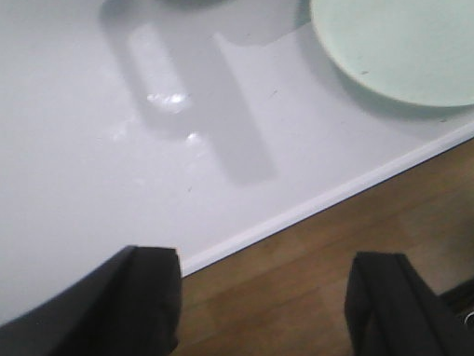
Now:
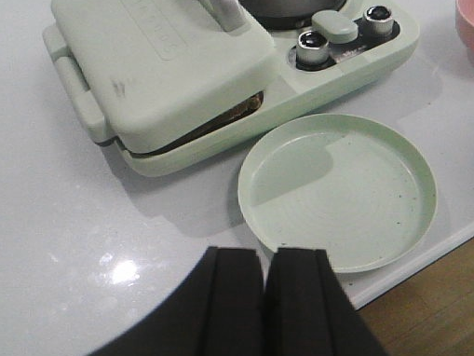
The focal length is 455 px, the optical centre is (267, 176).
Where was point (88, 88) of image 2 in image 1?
out of view
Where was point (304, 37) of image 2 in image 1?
out of view
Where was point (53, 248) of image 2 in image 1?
[106, 65]
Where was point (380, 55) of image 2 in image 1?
out of view
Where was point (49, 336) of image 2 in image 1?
[110, 156]
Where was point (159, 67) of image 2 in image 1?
out of view
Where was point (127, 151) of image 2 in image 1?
out of view
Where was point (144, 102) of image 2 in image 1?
out of view
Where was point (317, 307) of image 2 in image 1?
on the gripper
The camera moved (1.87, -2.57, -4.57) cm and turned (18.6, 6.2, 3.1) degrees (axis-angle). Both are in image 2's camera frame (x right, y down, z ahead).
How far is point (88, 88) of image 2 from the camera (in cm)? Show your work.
Same point in image 1: out of view, so can't triangulate
Depth: about 44.4 cm
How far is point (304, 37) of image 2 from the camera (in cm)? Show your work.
Same point in image 1: out of view, so can't triangulate
Depth: about 47.4 cm
